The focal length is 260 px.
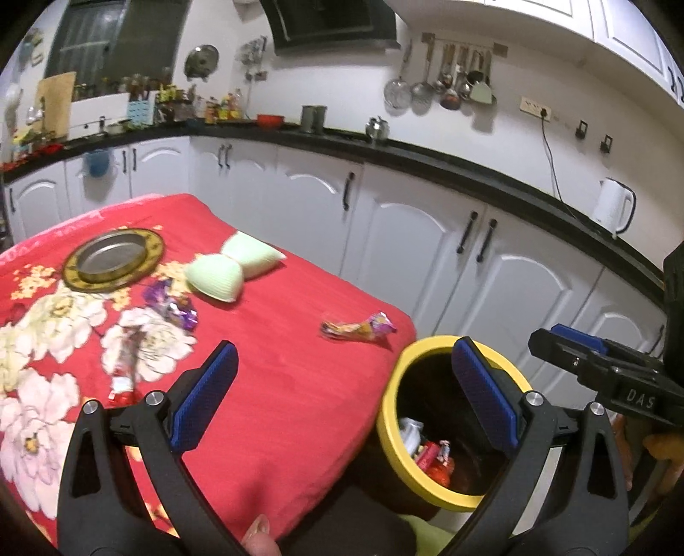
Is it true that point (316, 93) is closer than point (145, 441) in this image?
No

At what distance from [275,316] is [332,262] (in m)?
0.684

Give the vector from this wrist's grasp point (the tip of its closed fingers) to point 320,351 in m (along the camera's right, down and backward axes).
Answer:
(-0.022, 0.049, -0.141)

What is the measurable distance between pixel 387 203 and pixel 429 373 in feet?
1.730

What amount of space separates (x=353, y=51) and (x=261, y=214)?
108.5 centimetres

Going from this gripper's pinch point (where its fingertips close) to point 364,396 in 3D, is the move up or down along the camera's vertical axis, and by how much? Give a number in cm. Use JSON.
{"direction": "down", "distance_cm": 8.8}

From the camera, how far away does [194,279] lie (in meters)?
0.293

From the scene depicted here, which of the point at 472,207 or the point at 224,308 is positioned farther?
the point at 472,207

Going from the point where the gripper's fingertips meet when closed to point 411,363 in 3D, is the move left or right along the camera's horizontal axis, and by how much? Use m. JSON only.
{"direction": "right", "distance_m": 0.098}

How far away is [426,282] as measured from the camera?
788mm

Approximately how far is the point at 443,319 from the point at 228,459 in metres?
0.762

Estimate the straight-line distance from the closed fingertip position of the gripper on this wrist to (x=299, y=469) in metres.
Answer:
0.127

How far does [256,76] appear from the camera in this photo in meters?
1.526

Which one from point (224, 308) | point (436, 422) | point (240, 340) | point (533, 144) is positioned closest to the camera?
point (240, 340)

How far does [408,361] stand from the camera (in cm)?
33.3

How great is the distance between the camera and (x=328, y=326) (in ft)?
0.960

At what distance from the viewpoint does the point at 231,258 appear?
1.083ft

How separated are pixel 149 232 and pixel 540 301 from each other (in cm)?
94.1

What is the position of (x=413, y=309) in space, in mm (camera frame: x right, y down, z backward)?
(237, 124, -849)

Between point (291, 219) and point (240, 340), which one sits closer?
point (240, 340)

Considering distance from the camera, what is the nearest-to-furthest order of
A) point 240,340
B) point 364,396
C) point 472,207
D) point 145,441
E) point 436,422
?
point 145,441
point 364,396
point 240,340
point 436,422
point 472,207

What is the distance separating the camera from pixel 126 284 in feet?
0.890

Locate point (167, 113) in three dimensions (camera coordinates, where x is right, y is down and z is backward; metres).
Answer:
(-1.288, -1.167, -1.360)

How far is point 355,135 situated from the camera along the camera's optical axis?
49.45 inches

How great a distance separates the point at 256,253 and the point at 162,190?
56.13 inches

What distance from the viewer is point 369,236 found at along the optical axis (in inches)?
33.42

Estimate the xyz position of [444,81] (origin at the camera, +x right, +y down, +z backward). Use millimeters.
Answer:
(482, -899, -928)
